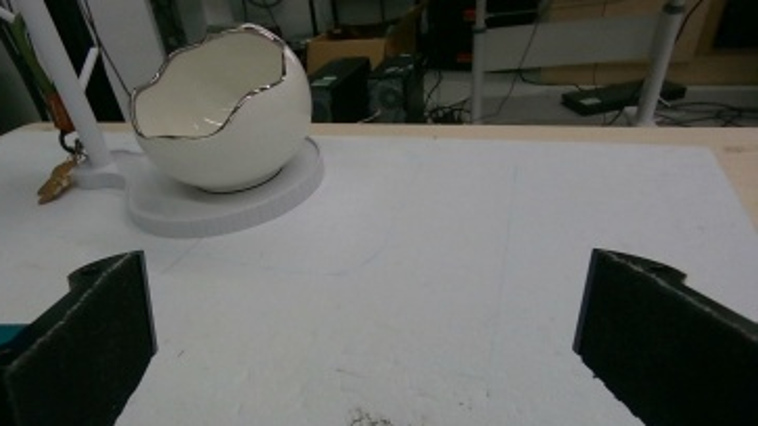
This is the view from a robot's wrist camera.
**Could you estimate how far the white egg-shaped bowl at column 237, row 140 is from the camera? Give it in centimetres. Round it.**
~30 centimetres.

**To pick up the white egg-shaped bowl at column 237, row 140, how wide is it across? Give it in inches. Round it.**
~5 inches.

